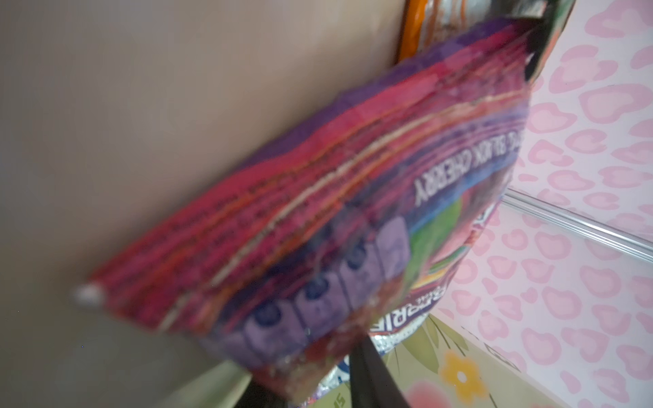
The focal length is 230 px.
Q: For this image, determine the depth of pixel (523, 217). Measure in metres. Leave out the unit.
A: 0.619
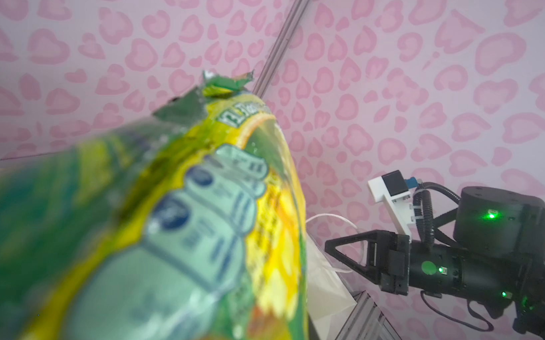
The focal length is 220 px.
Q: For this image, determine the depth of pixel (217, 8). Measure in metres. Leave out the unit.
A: 0.551
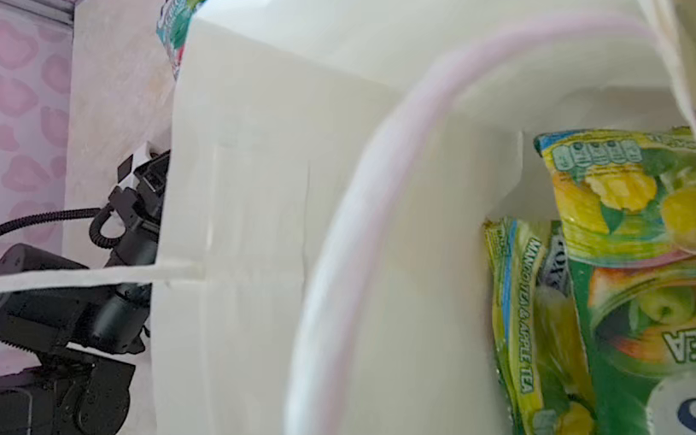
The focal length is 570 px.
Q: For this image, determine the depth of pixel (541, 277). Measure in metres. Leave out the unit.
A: 0.278
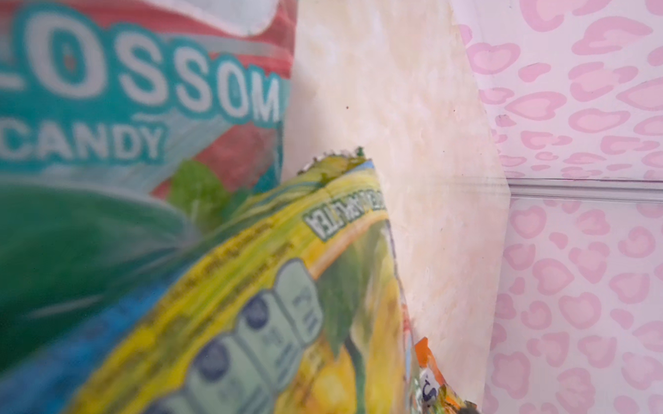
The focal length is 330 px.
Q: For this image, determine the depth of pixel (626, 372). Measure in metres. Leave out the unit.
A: 0.554
